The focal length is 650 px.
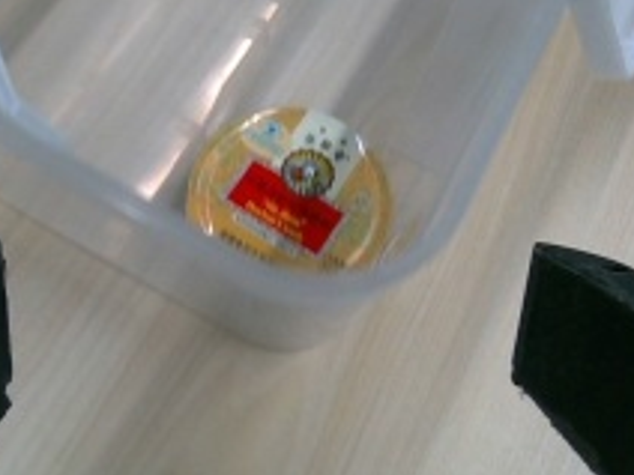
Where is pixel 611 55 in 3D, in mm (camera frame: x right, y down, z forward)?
(88, -56, 214)

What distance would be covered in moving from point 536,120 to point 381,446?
0.144 m

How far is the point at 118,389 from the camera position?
0.718 feet

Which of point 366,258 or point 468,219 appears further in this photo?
point 468,219

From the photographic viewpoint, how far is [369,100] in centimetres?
27.1

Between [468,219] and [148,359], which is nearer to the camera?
[148,359]

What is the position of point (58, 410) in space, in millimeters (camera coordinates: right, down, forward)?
(-89, 60, 214)

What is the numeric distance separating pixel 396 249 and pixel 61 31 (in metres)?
0.167

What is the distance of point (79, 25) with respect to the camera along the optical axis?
10.50 inches

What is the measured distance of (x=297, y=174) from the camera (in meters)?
0.227

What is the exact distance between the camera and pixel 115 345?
0.735ft

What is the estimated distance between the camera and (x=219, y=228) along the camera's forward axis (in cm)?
21.6

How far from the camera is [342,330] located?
9.31 inches

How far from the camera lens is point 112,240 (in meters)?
0.237

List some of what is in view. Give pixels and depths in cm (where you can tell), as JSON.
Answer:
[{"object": "clear plastic storage bin", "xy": [25, 103]}, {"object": "round gold-lidded cup", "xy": [291, 192], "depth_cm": 22.4}]

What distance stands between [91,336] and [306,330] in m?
0.077

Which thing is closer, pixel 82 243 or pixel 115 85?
pixel 82 243

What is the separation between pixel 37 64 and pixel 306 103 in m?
0.114
